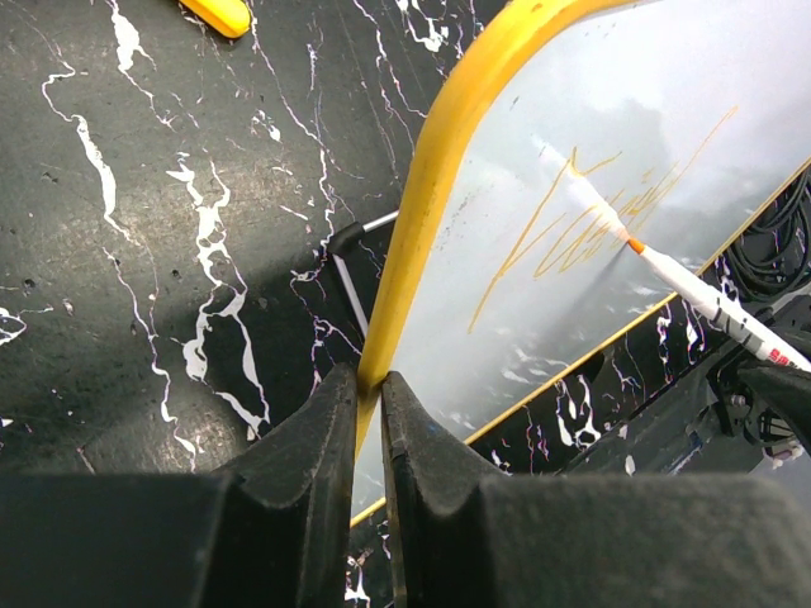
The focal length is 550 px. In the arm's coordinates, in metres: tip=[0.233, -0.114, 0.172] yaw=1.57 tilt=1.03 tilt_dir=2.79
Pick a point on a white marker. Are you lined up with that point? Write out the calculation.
White marker: at (715, 307)
Spot straight below the gripper: (218, 358)
Error right in the picture ≈ 0.134 m
Error up in the picture ≈ 0.022 m
Picture right, in the arm's axes = (cos(yaw), sin(yaw)) = (cos(1.57), sin(1.57)) = (0.001, 1.000)
Picture up, in the arm's axes = (-sin(yaw), cos(yaw)) = (-1.000, 0.001)
Move = error right × picture right + error up × picture up = 0.134 × (0.001, 1.000) + 0.022 × (-1.000, 0.001) = (-0.022, 0.134) m
New position = tip + move = (0.233, -0.114) + (-0.022, 0.134) = (0.211, 0.020) m
Distance to move = √((-0.022)² + 0.134²) = 0.136 m
Lined up (within 0.02 m)? 0.136 ≥ 0.02, so no
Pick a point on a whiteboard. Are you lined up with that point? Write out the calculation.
Whiteboard: at (688, 95)
Spot straight below the gripper: (218, 358)
Error right in the picture ≈ 0.052 m
Error up in the picture ≈ 0.067 m
Picture right, in the arm's axes = (cos(yaw), sin(yaw)) = (cos(1.57), sin(1.57)) = (0.001, 1.000)
Picture up, in the arm's axes = (-sin(yaw), cos(yaw)) = (-1.000, 0.001)
Move = error right × picture right + error up × picture up = 0.052 × (0.001, 1.000) + 0.067 × (-1.000, 0.001) = (-0.067, 0.052) m
New position = tip + move = (0.233, -0.114) + (-0.067, 0.052) = (0.166, -0.062) m
Distance to move = √((-0.067)² + 0.052²) = 0.085 m
Lined up (within 0.02 m)? 0.085 ≥ 0.02, so no
